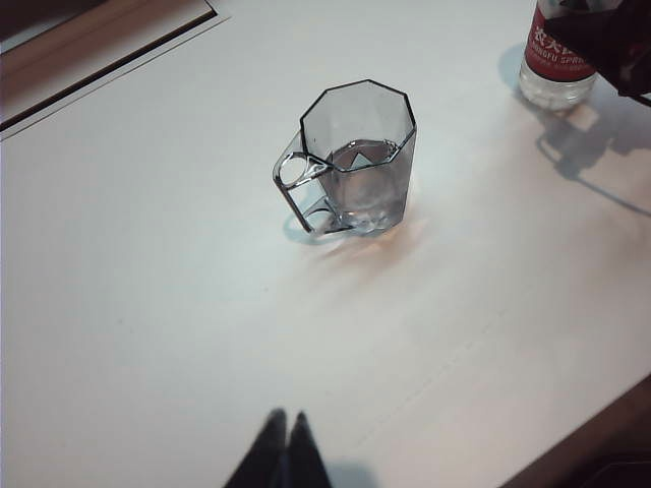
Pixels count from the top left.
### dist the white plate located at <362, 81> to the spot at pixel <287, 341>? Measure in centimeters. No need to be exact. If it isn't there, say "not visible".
not visible

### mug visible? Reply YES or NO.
YES

